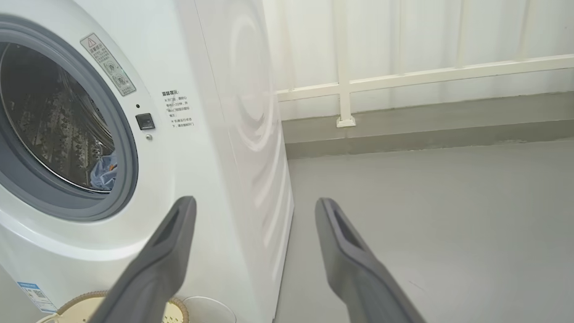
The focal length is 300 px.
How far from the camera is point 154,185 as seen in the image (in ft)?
1.469

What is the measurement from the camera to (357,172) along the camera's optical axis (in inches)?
45.42

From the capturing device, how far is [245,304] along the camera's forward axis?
52.7 cm

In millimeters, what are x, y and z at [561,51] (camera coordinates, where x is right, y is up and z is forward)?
(981, 394, 1196)

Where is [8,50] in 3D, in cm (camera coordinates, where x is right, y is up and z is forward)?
(-48.9, 19.9, 47.2)

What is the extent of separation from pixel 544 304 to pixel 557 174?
1.791 feet

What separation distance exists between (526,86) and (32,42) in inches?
62.32

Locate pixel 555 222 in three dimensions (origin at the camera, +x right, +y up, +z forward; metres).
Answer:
(0.647, -0.148, 0.784)

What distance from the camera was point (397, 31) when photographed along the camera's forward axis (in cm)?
123.8

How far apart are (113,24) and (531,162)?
1.225m

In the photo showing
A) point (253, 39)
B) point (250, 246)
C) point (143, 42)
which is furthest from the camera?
point (253, 39)

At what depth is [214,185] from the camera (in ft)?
1.335

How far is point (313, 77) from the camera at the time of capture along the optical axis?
1.346 meters

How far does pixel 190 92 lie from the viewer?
1.149ft

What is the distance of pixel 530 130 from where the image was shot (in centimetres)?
114.5

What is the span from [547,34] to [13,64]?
1.607 metres

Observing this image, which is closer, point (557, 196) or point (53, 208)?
point (53, 208)

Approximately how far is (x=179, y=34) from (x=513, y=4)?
1.295 m

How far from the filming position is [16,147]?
20.72 inches

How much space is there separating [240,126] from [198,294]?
32.3 centimetres

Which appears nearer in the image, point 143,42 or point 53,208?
point 143,42

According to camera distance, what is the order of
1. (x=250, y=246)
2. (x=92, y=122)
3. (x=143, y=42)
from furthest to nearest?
(x=92, y=122)
(x=250, y=246)
(x=143, y=42)

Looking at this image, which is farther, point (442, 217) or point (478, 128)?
point (478, 128)
